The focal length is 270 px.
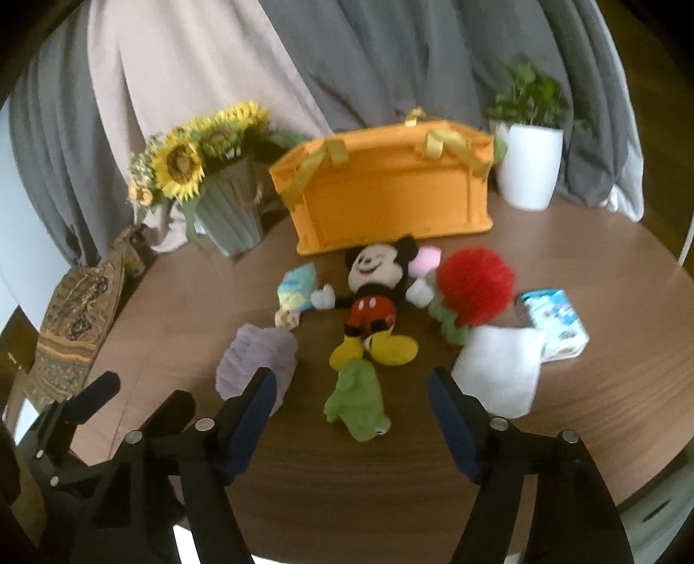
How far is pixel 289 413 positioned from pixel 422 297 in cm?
15.2

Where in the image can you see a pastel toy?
(297,289)

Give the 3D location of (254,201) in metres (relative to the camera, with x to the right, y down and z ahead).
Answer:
(-0.167, -0.166, 0.416)

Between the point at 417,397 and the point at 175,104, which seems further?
the point at 175,104

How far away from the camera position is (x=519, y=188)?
0.363 m

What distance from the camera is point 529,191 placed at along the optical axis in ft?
1.163

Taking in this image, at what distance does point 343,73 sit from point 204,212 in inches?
13.74

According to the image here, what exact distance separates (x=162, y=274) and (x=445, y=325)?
23.30 inches

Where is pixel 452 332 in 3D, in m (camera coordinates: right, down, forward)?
(0.087, 0.029, 0.219)

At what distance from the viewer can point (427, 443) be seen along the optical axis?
0.172m

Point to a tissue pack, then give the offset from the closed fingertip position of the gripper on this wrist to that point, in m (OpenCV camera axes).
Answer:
(558, 323), offset (0.179, -0.014, 0.053)

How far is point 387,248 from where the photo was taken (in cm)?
27.1

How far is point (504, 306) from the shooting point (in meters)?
0.202

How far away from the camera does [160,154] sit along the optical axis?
26.0cm

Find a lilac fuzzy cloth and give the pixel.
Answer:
[256,360]

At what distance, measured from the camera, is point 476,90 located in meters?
0.363

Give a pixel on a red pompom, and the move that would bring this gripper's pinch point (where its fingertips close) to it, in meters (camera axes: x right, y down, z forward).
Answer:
[475,284], offset (0.100, -0.047, 0.074)

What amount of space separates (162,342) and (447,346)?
1.263ft

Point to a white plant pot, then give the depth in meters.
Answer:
(527, 167), 0.323 meters

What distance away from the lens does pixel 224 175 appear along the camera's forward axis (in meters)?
0.348

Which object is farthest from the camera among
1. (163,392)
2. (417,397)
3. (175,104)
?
(175,104)

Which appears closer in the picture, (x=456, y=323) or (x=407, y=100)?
(x=456, y=323)

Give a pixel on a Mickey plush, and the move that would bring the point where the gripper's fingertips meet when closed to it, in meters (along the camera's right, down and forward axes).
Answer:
(375,300), offset (0.020, -0.035, 0.106)
